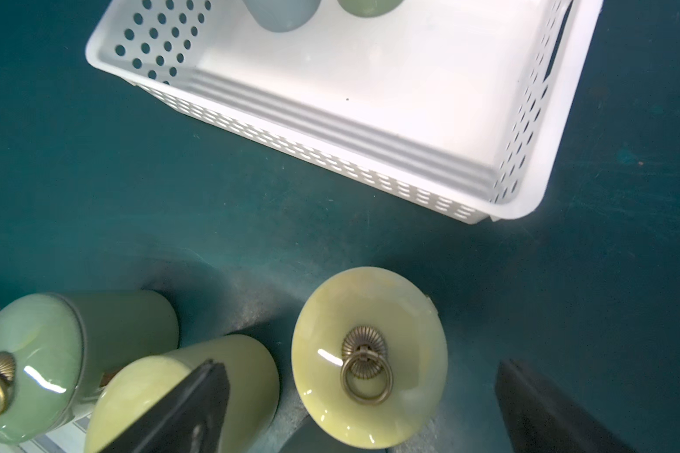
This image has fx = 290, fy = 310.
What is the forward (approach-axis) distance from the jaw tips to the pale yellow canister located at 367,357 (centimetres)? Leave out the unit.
3.5
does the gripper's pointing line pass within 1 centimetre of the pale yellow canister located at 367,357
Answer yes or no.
no
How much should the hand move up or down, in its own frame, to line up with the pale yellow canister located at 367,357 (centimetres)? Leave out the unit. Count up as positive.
-2.9
